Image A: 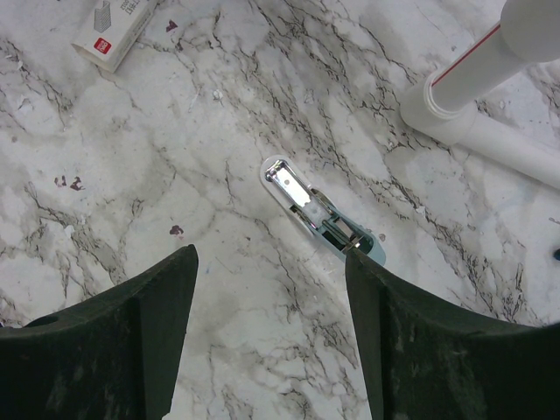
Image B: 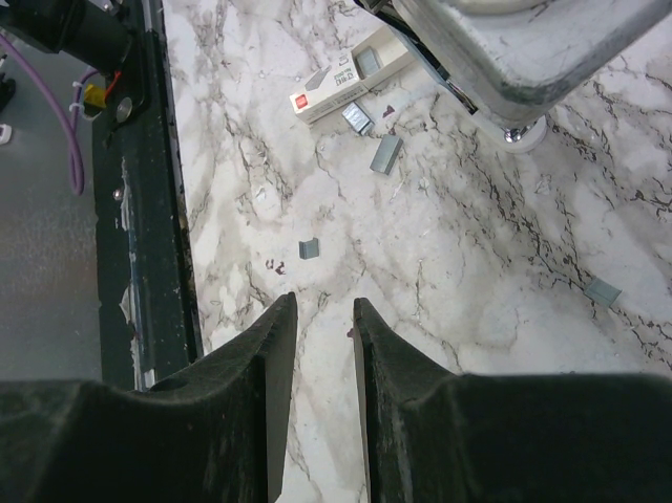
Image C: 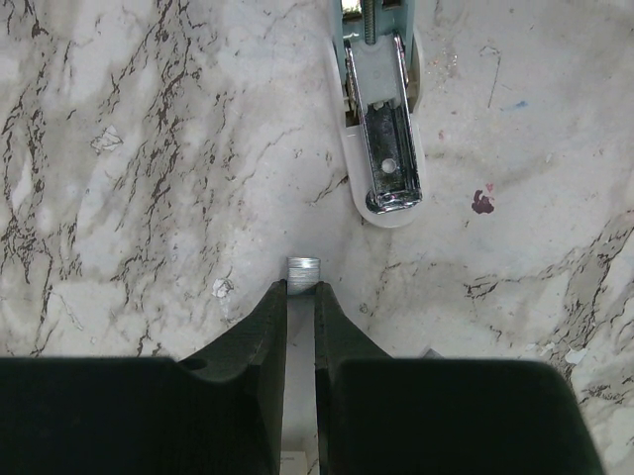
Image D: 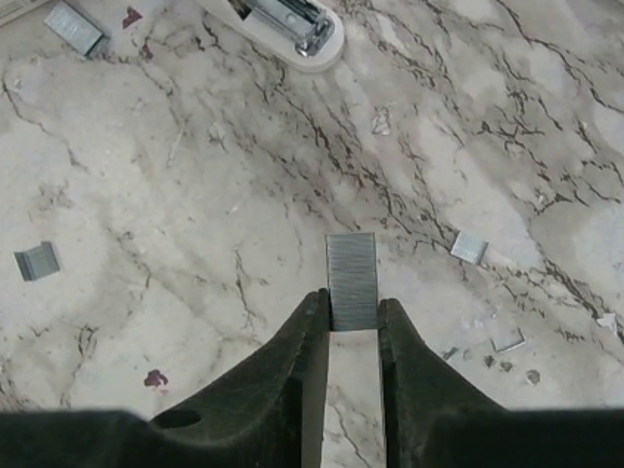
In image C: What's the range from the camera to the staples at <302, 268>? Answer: ~14.8 centimeters
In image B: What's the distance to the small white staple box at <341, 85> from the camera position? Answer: ~28.5 centimeters
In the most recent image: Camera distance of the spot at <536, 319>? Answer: ~22.6 centimeters
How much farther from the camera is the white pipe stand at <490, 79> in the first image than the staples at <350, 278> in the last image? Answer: 2.4 centimeters
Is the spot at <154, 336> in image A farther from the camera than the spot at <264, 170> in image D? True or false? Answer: False
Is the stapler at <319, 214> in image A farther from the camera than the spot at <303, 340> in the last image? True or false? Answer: True
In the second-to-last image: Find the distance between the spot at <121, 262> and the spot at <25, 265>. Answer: ~3.8 centimeters
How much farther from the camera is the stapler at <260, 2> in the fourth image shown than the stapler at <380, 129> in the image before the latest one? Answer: 10.7 centimeters
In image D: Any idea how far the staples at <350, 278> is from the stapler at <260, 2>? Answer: ~13.6 centimeters
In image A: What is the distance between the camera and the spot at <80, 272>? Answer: ~24.7 centimeters
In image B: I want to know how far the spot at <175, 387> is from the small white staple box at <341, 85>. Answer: ~25.7 centimeters
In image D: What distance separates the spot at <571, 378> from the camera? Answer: ~22.4 centimeters
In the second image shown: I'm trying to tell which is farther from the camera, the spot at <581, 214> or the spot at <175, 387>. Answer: The spot at <581, 214>
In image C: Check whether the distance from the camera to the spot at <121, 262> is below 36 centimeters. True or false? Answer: True
